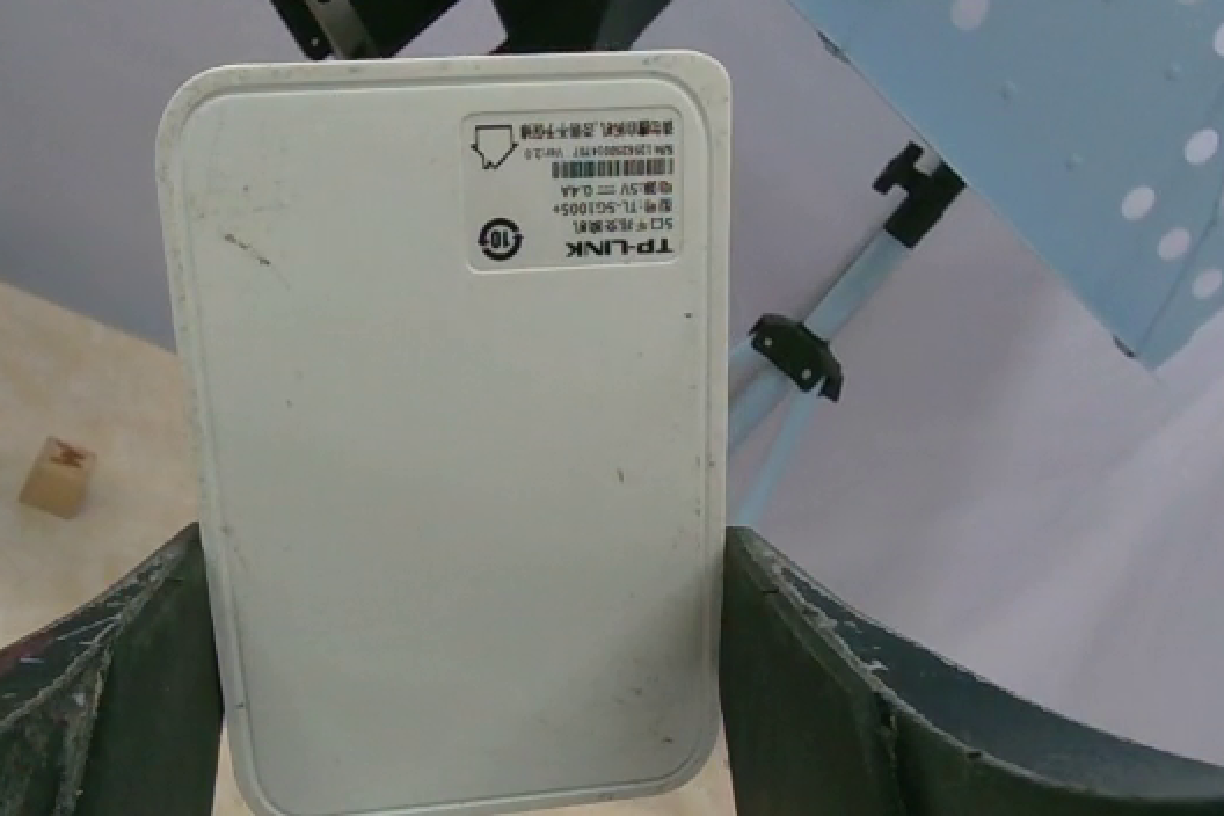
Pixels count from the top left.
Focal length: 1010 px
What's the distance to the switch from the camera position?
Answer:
12.5 cm
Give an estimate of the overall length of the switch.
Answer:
9.7 cm
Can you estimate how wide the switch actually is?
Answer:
6.6 cm
